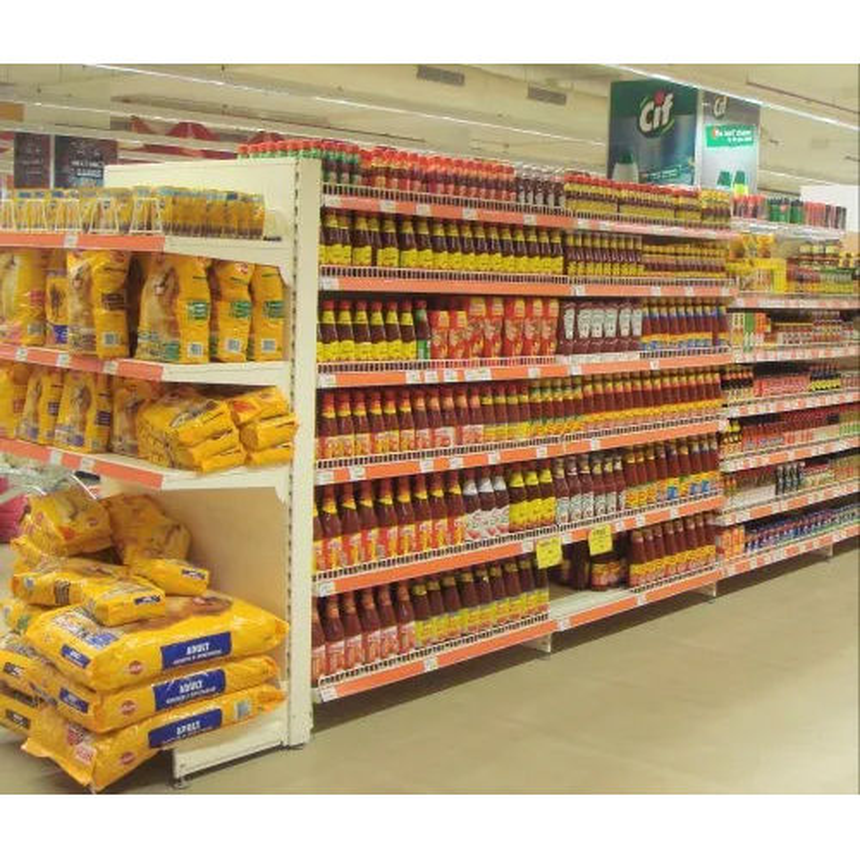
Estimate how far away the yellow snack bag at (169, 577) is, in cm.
412.9
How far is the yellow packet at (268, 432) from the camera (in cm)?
399.2
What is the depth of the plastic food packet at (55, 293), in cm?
420.3
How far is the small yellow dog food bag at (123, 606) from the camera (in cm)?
386.3
